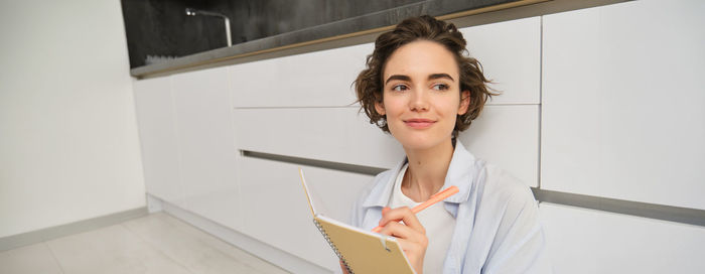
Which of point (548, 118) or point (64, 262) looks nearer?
point (548, 118)

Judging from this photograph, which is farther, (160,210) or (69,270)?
(160,210)

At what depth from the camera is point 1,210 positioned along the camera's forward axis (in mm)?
1952

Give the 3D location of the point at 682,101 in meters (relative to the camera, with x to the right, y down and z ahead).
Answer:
(0.50, -0.05, 0.59)

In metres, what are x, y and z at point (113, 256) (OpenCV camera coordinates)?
(-1.11, 0.56, 1.78)

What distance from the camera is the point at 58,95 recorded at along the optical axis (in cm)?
207

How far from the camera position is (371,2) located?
1.71 meters

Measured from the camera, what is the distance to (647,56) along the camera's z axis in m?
0.61

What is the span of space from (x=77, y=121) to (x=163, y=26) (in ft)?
2.43

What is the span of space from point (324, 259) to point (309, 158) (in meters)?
0.33

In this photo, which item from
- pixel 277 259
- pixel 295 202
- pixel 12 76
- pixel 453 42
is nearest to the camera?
pixel 453 42

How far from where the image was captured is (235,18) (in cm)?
238

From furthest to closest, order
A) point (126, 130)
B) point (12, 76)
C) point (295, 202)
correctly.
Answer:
point (126, 130)
point (12, 76)
point (295, 202)

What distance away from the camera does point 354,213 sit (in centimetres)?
86

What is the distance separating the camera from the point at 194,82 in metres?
1.73

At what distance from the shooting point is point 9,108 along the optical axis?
194cm

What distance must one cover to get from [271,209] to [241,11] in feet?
4.61

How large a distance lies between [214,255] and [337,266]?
0.80 metres

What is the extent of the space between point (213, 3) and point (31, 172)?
1396 millimetres

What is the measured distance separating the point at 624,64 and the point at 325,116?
752 mm

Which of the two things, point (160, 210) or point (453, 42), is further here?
point (160, 210)

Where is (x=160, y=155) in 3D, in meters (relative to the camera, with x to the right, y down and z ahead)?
(-1.08, 0.11, 2.16)

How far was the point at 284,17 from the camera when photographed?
2.07 m
